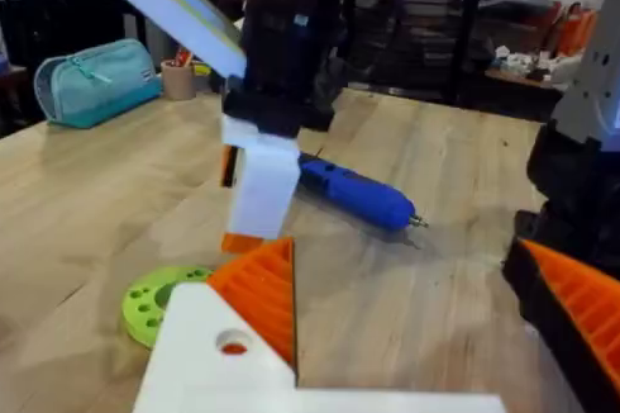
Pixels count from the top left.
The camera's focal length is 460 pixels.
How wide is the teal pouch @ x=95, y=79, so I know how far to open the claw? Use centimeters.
Close to 11.1 centimeters.
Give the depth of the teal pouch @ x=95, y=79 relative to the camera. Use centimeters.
About 71.6 centimeters.
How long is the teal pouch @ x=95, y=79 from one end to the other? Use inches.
I'd put the teal pouch @ x=95, y=79 at 8.1 inches.
